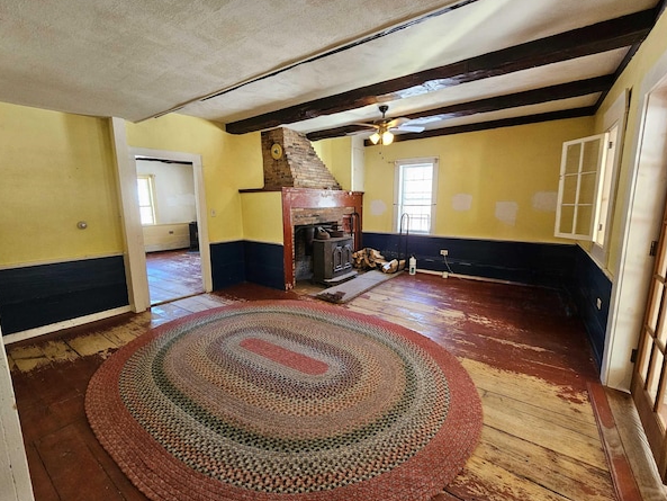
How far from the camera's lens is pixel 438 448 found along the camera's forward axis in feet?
5.53

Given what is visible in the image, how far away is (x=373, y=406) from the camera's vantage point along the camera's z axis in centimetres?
200

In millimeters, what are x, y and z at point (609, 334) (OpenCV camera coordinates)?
(2047, 628, 2263)

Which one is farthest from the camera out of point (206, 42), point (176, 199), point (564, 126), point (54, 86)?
point (176, 199)

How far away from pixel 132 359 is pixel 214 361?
0.76 metres

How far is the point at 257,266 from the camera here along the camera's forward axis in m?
5.03

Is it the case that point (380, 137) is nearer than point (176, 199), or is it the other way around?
point (380, 137)

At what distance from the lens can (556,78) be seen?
10.5 ft

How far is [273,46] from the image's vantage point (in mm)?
2072

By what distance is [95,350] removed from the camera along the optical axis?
9.21 ft

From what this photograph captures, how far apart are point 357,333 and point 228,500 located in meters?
1.84

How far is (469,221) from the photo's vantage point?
207 inches

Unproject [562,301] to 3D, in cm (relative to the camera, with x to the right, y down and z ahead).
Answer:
(309, 68, 410)

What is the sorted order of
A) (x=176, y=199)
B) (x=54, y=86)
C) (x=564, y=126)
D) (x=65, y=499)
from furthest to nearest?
1. (x=176, y=199)
2. (x=564, y=126)
3. (x=54, y=86)
4. (x=65, y=499)

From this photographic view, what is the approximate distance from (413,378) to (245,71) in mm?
2791

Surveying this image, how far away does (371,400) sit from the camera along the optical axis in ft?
6.76

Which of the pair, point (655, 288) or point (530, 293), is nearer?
point (655, 288)

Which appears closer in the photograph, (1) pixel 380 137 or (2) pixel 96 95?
(2) pixel 96 95

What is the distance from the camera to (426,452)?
1.66 metres

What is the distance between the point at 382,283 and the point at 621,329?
3.07 meters

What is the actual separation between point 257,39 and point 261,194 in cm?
284

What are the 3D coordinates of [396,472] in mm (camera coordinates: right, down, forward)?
(320, 1136, 1532)

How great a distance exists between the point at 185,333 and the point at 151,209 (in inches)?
254
